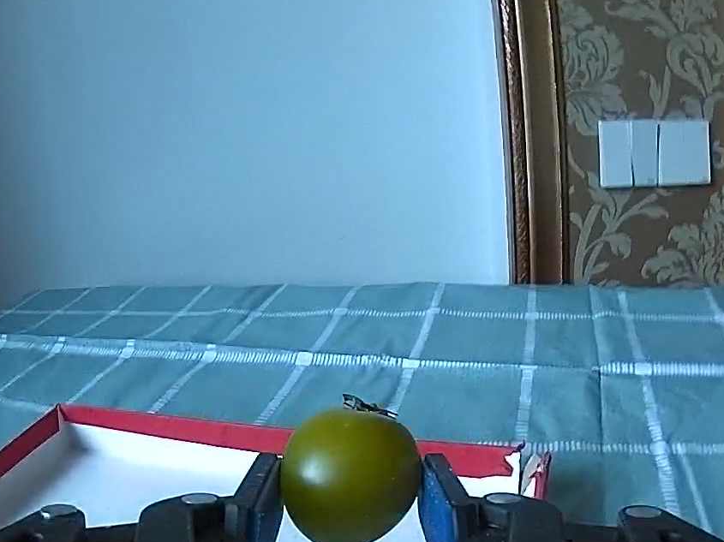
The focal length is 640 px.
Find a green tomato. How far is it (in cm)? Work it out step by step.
Position in the image: (350, 478)
Edge pixels: (289, 515), (411, 434)
Span in pixels = √((411 − 289)² + (515 − 434)²) = 146 px
Physical span ≈ 3.0 cm
Depth = focal length × physical span / span in pixels = 640 × 3.0 / 146 = 13.2 cm
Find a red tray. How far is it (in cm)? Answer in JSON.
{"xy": [186, 426], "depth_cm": 38.1}
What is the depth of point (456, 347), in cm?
51.6
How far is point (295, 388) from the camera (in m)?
0.481
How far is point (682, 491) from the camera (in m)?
0.312
